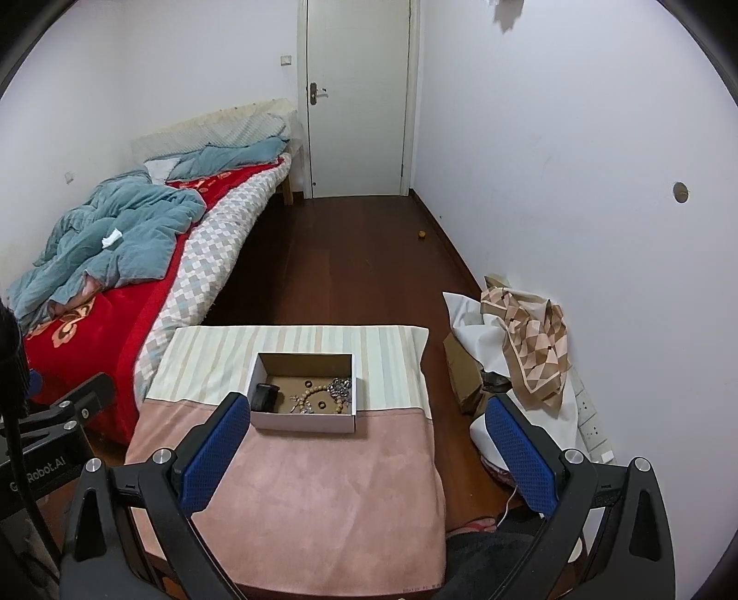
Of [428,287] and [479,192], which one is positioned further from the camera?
[428,287]

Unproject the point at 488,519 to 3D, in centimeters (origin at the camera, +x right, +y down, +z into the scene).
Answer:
(36.4, 61.7, 63.3)

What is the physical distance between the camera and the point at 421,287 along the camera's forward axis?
4.796ft

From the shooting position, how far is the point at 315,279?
149.1 centimetres

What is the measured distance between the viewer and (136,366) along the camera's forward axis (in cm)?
47.1

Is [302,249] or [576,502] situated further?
[302,249]

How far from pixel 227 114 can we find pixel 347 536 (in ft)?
8.303

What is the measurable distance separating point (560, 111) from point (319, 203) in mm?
2010

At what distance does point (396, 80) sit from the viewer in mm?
1678

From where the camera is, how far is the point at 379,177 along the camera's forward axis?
2.290 m

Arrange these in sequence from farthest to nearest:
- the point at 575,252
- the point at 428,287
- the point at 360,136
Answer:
1. the point at 360,136
2. the point at 428,287
3. the point at 575,252

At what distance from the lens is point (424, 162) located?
6.361 ft

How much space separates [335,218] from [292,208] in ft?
1.475

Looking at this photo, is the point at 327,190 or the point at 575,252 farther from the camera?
the point at 327,190

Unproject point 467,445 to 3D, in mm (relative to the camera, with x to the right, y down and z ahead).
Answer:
(340, 447, 848)

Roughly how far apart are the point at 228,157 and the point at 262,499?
6.690 feet

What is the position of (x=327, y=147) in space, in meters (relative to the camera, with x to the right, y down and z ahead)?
(-0.329, -1.373, 2.046)

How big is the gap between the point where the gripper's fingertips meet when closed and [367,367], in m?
0.432

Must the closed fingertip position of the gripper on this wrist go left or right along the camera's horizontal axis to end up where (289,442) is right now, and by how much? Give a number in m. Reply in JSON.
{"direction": "left", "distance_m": 0.131}

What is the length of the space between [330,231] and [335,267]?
0.454 m

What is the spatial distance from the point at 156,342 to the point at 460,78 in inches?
68.93

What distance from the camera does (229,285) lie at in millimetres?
1441

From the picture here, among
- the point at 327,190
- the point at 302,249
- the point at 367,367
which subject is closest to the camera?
the point at 367,367

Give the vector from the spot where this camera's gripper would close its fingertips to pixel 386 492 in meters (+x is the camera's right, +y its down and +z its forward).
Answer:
(0.029, 0.240, 0.248)

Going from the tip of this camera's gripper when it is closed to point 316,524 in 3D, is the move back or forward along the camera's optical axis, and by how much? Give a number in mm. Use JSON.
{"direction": "forward", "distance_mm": 205}

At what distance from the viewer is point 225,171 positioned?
5.090ft

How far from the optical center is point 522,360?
0.807m
